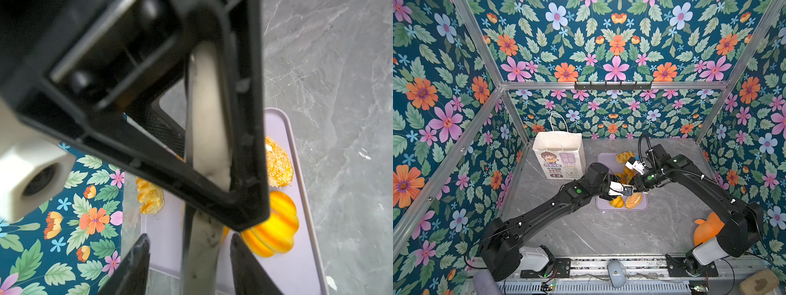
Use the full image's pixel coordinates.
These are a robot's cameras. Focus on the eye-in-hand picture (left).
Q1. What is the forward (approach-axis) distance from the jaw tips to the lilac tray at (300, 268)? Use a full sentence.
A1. Looking down the gripper's axis, the fingertips are behind the lilac tray at (300, 268) by 2.6 in.

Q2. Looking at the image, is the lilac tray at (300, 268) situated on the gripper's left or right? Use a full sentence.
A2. For alignment with the lilac tray at (300, 268), the direction of travel is right.

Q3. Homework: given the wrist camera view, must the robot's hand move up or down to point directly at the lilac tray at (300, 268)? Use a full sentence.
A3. In the wrist camera frame, the gripper points at the lilac tray at (300, 268) by going down.

